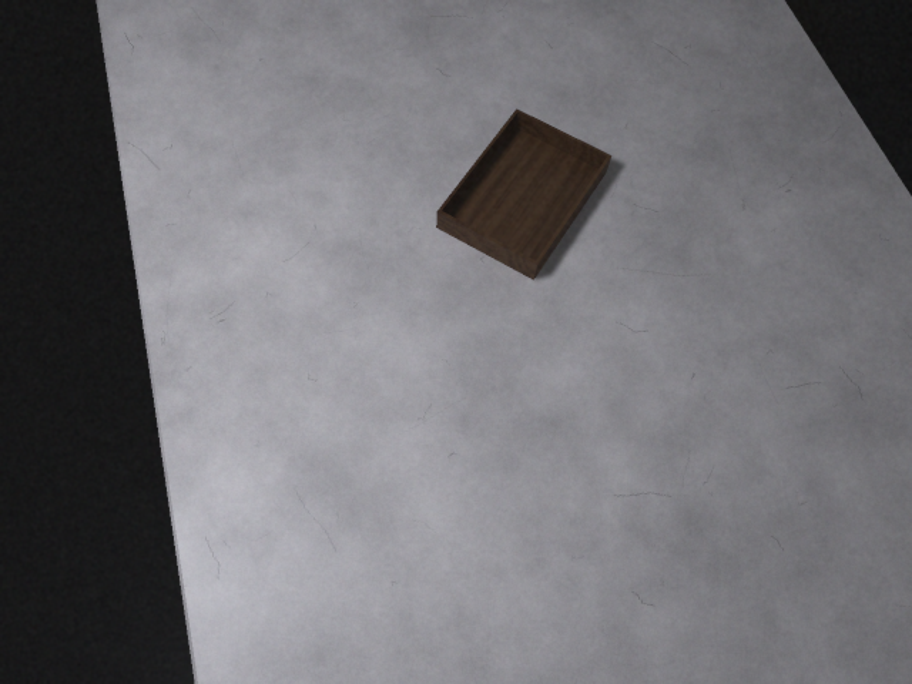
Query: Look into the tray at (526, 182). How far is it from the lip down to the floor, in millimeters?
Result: 16
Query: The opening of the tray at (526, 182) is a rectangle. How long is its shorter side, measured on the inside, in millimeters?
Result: 69
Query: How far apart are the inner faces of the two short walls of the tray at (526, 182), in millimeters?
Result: 98
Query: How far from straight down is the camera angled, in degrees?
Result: 27
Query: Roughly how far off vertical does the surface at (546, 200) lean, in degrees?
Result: 90
